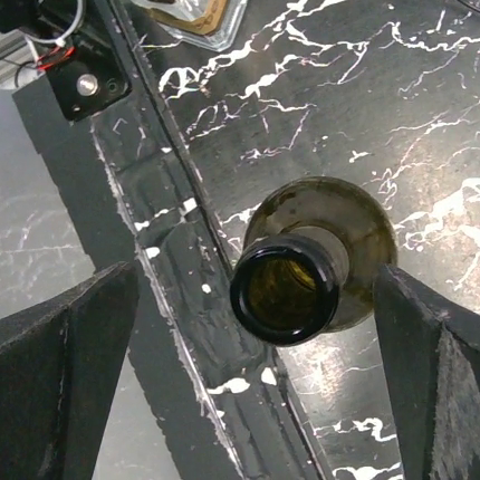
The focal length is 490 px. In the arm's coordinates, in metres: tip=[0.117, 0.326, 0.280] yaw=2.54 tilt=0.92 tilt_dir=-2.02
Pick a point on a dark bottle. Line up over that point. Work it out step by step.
Dark bottle: pixel (314, 300)
Spot straight below the gripper: (252, 274)
Error right in the picture ≈ 0.022 m
Error up in the picture ≈ -0.006 m
Picture right, in the arm's axes = (cos(yaw), sin(yaw)) = (cos(2.54), sin(2.54)) = (-0.824, 0.566)
Picture up, in the arm's axes = (-sin(yaw), cos(yaw)) = (-0.566, -0.824)
Move = error right × picture right + error up × picture up = 0.022 × (-0.824, 0.566) + (-0.006) × (-0.566, -0.824) = (-0.015, 0.017) m
Target = tip + move = (0.117, 0.326) + (-0.015, 0.017) = (0.102, 0.343) m
Length of the move = √((-0.015)² + 0.017²) = 0.023 m
Lined up before moving (within 0.02 m)? 0.023 ≥ 0.02, so no
